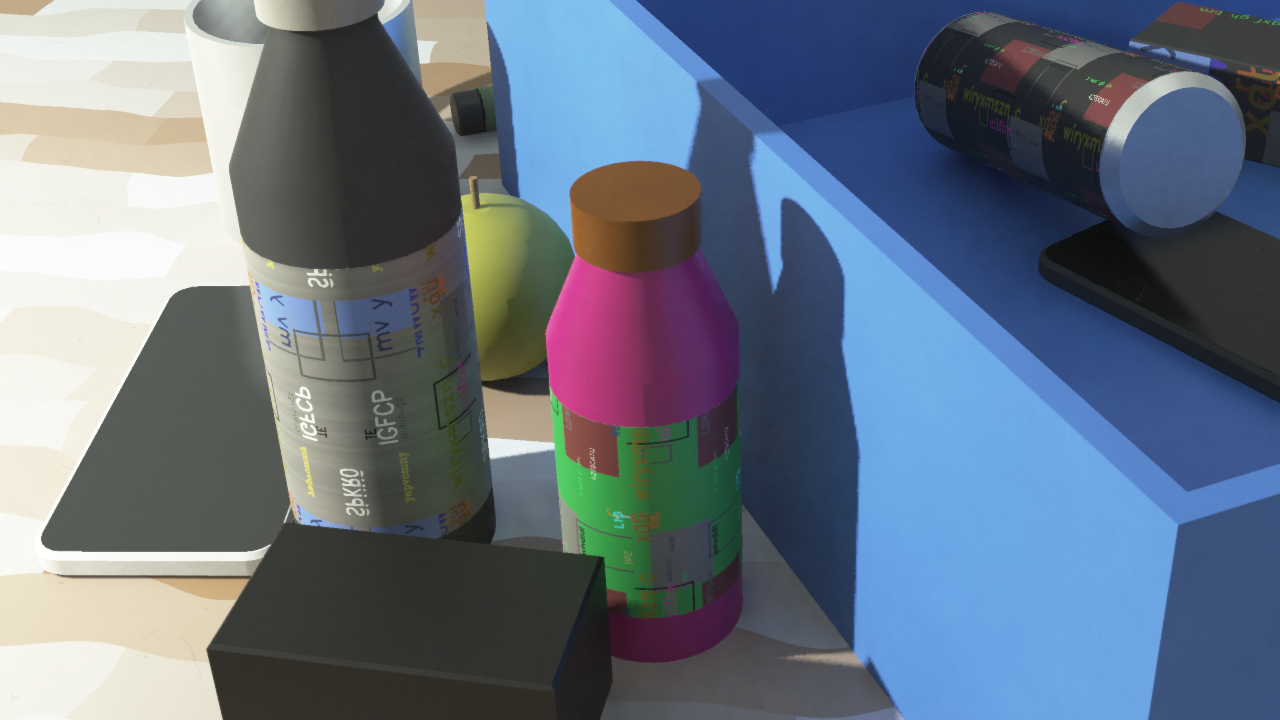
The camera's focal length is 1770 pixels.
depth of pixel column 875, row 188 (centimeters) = 65
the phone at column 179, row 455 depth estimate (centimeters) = 52
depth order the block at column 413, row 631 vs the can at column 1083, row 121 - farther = can
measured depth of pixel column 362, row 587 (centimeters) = 41
